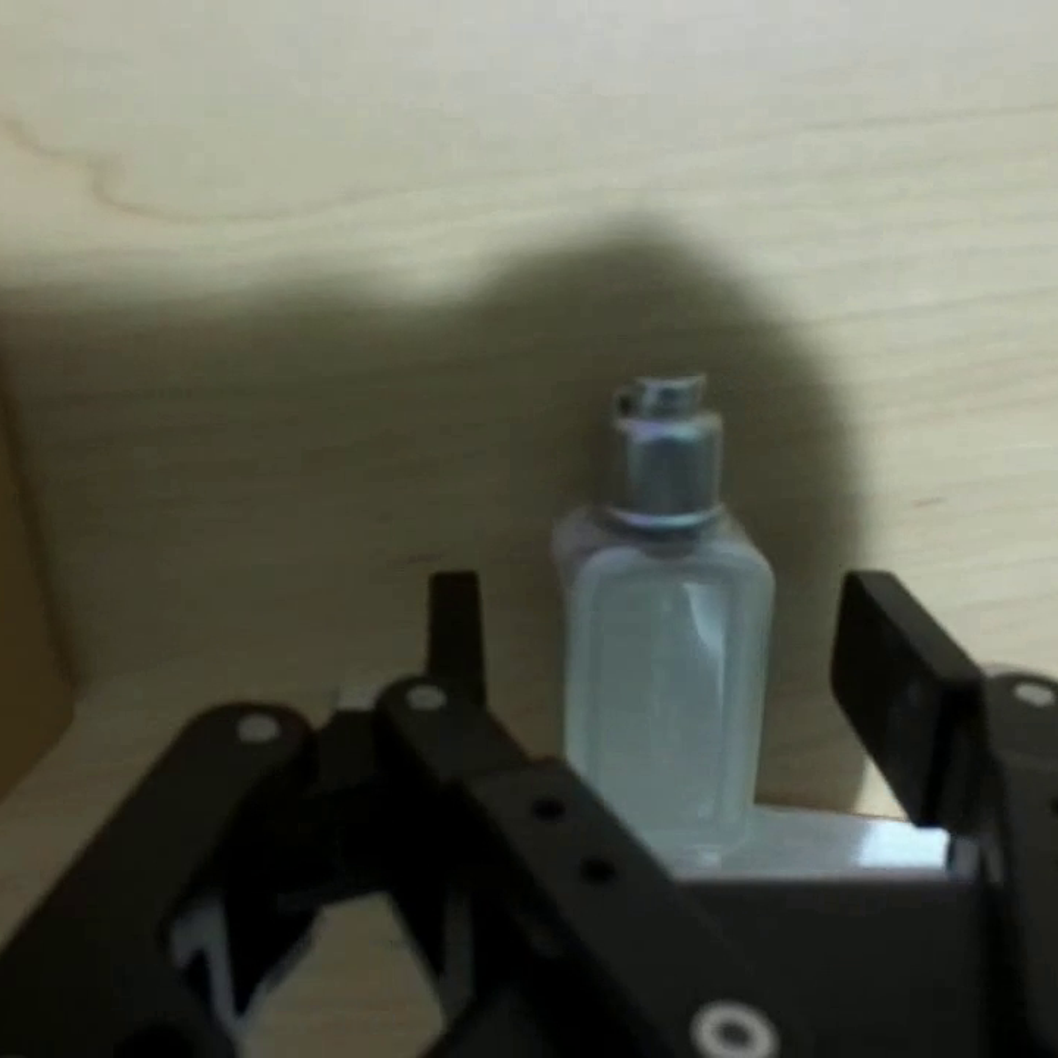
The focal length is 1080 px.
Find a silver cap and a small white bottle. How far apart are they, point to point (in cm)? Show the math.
Silver cap: at (669, 431), depth ~ 14.9 cm
Small white bottle: at (669, 582), depth ~ 15.3 cm
Difference across the image ~ 2.1 cm
Depth difference = 15.3 - 14.9 = 0.4 cm
Straight-line distance = sqrt(difference across the image**2 + depth difference**2) = sqrt(2.1**2 + 0.4**2) = 2.1 cm
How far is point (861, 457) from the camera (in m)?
0.173
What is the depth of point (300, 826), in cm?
11.3
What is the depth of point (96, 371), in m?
0.160
